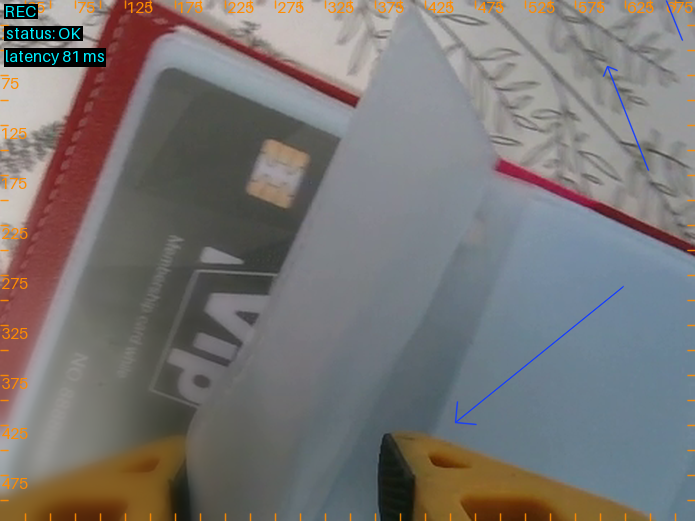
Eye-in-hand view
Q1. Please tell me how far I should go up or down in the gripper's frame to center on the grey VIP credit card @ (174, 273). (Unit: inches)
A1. up by 0.8

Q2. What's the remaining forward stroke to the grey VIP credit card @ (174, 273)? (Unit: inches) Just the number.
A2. 1.1

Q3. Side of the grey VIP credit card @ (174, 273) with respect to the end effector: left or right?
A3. left

